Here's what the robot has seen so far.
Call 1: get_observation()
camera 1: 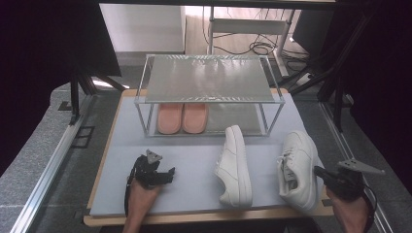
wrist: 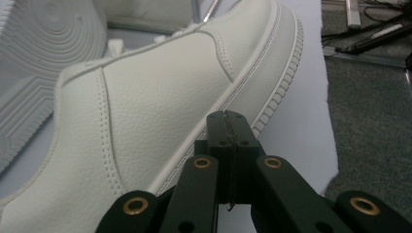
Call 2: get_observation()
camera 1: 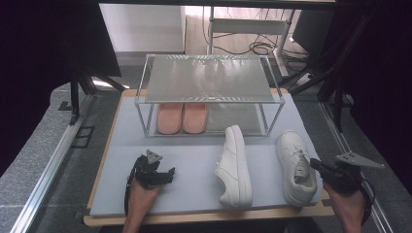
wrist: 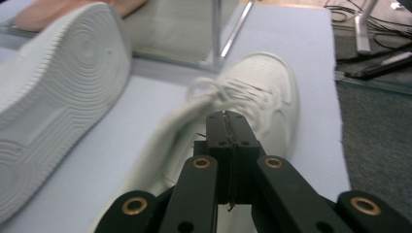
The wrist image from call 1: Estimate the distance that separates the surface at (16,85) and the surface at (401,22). 1709 millimetres
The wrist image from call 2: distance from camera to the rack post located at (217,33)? 268 millimetres
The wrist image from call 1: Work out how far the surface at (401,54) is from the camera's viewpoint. 1084 millimetres
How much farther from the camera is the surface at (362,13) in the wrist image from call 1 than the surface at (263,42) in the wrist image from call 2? 944 millimetres
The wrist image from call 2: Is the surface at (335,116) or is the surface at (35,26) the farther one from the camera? the surface at (35,26)
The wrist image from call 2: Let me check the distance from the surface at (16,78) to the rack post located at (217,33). 216 millimetres
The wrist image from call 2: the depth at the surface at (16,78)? 196 millimetres
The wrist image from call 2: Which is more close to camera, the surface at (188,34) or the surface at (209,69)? the surface at (209,69)
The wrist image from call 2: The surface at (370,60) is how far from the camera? 1204 millimetres
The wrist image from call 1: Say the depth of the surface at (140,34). 316 millimetres
